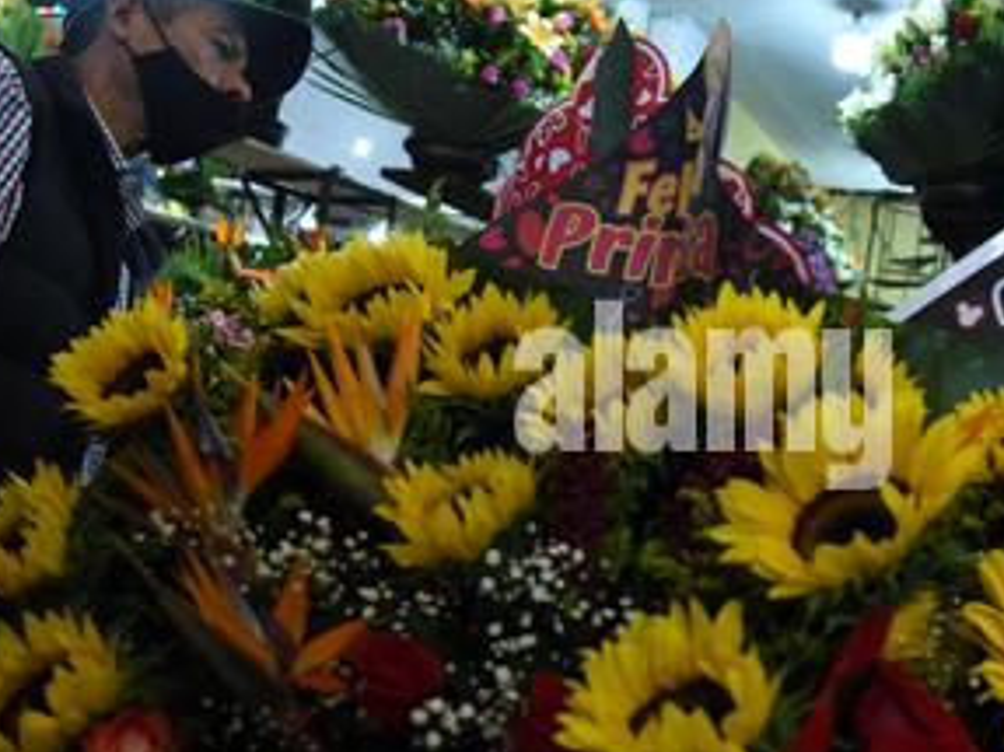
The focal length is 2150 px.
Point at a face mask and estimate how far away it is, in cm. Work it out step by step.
Location: (183, 106)
Edges: (131, 50), (215, 148)
Apparent size = sqrt((215 - 131)^2 + (148 - 50)^2) = 129 px
True size: about 12.4 cm
Distance = focal length * true size / apparent size = 2150 * 12.4 / 129 = 206.7 cm
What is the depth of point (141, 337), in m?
1.180
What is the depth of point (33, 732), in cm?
101.3
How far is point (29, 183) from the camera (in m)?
1.847
